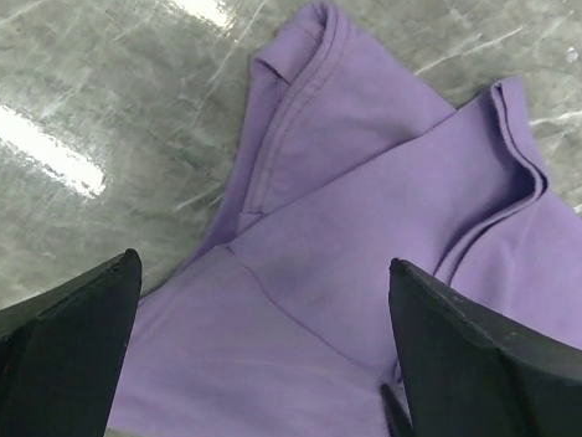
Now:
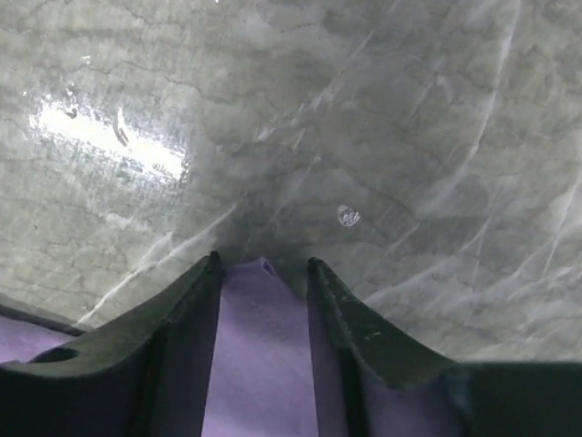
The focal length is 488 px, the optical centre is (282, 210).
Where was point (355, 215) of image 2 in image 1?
[575, 55]
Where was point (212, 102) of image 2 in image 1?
out of view
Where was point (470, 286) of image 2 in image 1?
out of view
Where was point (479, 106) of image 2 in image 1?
out of view
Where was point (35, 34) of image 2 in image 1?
out of view
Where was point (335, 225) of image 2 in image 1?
[563, 59]
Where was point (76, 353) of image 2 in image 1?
on the gripper
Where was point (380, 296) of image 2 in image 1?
[567, 116]
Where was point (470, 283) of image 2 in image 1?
out of view
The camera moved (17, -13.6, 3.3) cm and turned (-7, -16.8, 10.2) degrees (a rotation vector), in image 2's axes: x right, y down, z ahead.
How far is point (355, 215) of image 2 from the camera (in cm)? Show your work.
In image 1: (575, 55)
Lens distortion: small
With the camera's turn undone = (575, 55) rotated by (7, 16.8, -10.2) degrees = (796, -152)
Parallax in x = 796 - 355 = 441 px
Pixels from centre = 796 - 282 = 514 px
Depth = (focal length * move right - pixels from centre * move ahead) / parallax = (488 * 17 - 514 * 3.3) / 441 = (8296 - 1696.2) / 441 = 6599.8 / 441 = 15.0 cm
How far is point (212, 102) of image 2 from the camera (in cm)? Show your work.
In image 1: out of view, so can't triangulate
Depth by eye: about 13.2 cm
